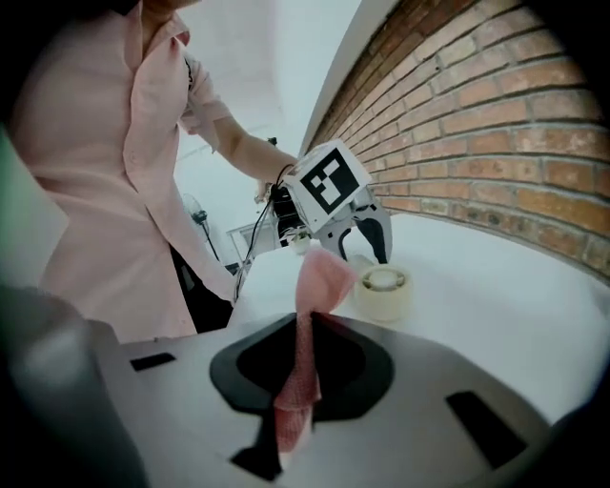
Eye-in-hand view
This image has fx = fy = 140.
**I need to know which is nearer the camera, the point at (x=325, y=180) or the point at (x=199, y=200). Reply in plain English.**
The point at (x=325, y=180) is closer.

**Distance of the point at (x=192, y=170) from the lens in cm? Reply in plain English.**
That's 179 cm.

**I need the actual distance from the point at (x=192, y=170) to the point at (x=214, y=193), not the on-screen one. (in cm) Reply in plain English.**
approx 58 cm

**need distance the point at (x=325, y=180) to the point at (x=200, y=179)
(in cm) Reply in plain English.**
254 cm or so.

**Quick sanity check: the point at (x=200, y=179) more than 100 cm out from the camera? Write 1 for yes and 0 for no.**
1

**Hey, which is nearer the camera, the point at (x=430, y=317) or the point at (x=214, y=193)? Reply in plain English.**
The point at (x=430, y=317) is closest.

